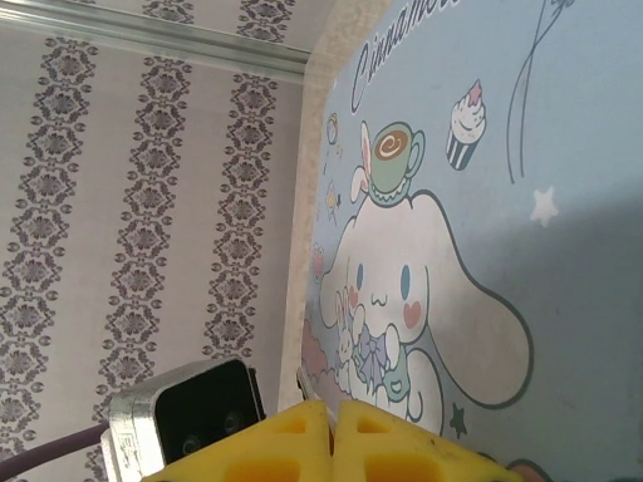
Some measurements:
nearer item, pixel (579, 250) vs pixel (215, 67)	pixel (579, 250)
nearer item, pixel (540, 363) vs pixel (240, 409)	pixel (540, 363)
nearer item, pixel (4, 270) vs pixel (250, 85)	pixel (4, 270)
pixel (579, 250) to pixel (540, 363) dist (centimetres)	1.7
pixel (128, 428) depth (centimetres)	14.5
